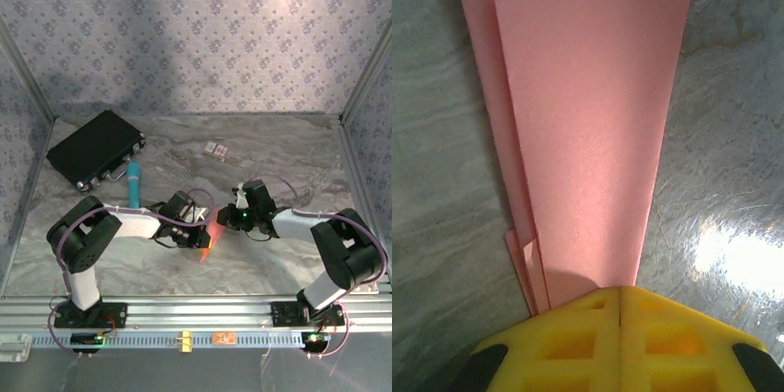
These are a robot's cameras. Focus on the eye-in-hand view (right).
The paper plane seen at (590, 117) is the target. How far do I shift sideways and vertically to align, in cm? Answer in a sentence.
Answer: It needs 1 centimetre left and 5 centimetres up.
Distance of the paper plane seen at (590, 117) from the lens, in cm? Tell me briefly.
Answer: 8 centimetres.
